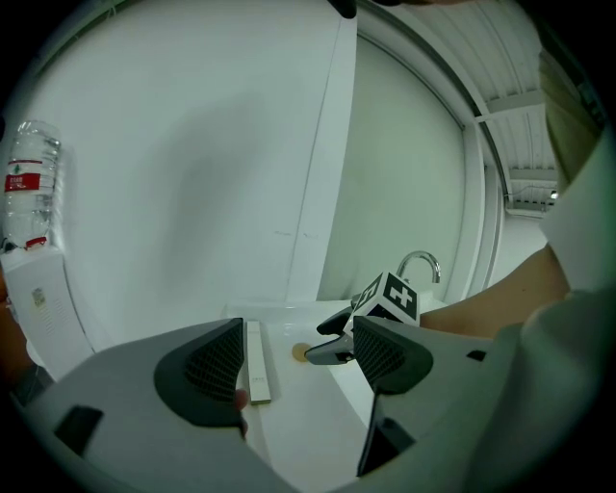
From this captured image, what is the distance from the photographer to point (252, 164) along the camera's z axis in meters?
0.30

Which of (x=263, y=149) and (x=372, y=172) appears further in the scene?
(x=372, y=172)

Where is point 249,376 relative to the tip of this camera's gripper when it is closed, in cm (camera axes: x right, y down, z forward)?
(-10.2, 16.4, 7.6)

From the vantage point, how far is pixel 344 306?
44.4cm

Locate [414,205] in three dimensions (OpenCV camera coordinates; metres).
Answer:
(0.604, -0.226, 0.687)

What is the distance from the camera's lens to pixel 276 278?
37.0cm

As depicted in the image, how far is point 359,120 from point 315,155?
429mm

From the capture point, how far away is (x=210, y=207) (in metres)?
0.29

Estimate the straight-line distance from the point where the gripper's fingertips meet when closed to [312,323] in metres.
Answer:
0.32

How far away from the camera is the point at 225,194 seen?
0.30 meters

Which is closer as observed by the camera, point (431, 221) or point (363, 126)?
point (363, 126)

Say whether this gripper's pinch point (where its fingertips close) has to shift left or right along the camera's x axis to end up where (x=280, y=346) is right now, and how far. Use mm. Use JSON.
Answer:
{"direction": "left", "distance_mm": 66}

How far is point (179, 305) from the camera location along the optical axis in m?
0.31

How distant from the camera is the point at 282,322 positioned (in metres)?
0.36

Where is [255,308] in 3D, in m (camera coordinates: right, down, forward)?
(-0.132, 0.164, 0.352)

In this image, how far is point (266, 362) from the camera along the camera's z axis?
0.783 ft

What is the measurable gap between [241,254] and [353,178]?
0.51 m

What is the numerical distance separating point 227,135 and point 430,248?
1.20 metres

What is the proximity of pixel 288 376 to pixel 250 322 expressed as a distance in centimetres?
16.1

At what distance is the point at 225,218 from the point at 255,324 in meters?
0.27

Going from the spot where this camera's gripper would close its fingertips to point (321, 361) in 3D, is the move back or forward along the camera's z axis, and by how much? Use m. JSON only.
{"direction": "forward", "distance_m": 0.091}

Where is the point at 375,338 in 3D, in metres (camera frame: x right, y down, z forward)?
(0.038, 0.050, 0.066)

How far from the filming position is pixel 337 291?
0.60 meters

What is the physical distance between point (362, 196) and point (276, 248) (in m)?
0.43

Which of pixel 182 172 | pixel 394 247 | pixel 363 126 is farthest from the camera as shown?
pixel 394 247

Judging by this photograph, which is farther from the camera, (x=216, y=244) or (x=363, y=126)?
(x=363, y=126)

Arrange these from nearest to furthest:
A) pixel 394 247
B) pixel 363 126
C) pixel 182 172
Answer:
pixel 182 172 → pixel 363 126 → pixel 394 247
